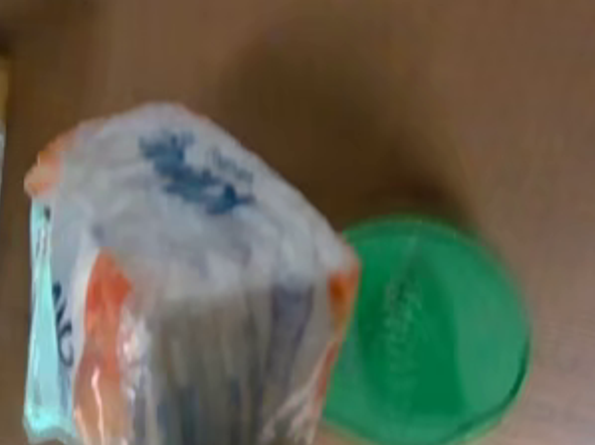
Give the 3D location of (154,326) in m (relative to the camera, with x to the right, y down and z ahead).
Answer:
(-0.014, 0.010, 0.062)

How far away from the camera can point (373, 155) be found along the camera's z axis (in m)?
0.261

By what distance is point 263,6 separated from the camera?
26.1cm

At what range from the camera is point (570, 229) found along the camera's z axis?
0.830 ft

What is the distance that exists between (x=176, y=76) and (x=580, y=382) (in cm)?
19.7

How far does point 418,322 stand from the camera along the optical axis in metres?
0.180

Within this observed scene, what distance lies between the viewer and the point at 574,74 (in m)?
0.248

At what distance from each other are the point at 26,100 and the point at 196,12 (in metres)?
0.089

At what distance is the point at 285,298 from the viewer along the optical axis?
0.220 feet

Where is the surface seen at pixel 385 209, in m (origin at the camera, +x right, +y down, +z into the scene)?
(0.033, -0.005, 0.262)

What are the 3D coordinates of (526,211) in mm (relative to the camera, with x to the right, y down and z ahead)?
(83, -4, 255)

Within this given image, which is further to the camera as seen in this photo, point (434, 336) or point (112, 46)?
point (112, 46)

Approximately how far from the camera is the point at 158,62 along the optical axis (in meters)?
0.270

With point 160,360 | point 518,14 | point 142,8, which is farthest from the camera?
point 142,8

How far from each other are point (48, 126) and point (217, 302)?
0.246 meters

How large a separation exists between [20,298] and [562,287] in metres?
0.231

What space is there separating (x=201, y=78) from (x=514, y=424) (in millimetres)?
184

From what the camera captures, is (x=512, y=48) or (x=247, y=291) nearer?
(x=247, y=291)

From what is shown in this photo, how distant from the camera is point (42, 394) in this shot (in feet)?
0.870

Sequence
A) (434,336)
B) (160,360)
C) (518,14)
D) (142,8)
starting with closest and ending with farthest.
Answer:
(160,360) < (434,336) < (518,14) < (142,8)

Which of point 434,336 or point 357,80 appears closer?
point 434,336

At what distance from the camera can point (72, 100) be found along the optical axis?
27.8cm

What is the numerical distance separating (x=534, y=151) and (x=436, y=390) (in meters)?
0.111
